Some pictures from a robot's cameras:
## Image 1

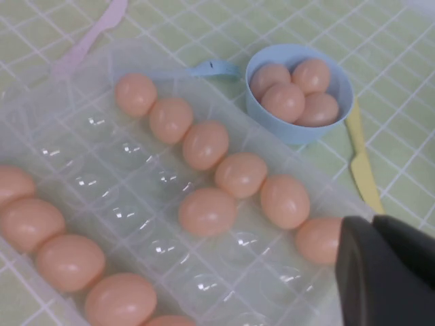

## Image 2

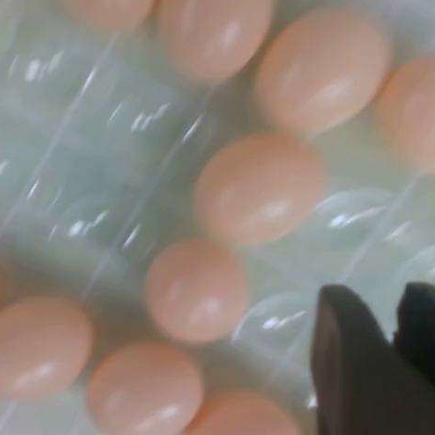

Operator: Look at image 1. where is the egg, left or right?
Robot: left
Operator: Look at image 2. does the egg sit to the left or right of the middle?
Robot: right
